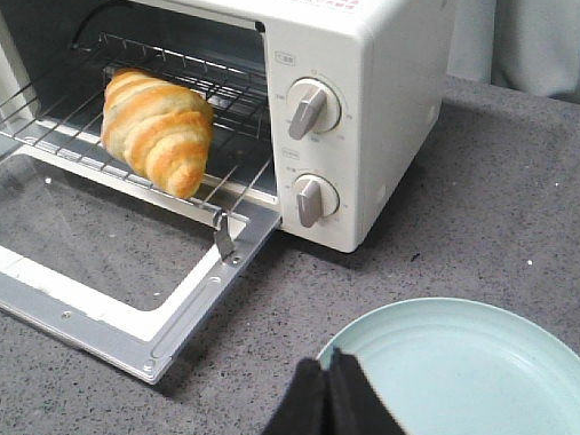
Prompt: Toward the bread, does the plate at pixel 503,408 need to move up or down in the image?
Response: Up

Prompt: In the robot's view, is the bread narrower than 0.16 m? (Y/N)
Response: Y

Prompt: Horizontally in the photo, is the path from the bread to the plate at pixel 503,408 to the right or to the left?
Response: Right

